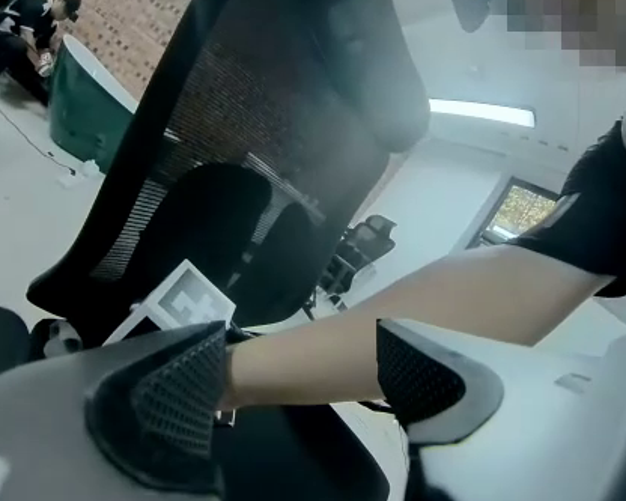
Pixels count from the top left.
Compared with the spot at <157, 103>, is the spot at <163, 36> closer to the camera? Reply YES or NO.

NO

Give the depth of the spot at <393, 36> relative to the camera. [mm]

around 275 mm

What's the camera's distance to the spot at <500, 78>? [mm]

around 1415 mm

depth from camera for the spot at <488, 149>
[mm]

around 2329 mm

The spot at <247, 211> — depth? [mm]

around 307 mm

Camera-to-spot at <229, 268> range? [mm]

around 342 mm

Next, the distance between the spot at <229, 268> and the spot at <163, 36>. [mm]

around 2392 mm

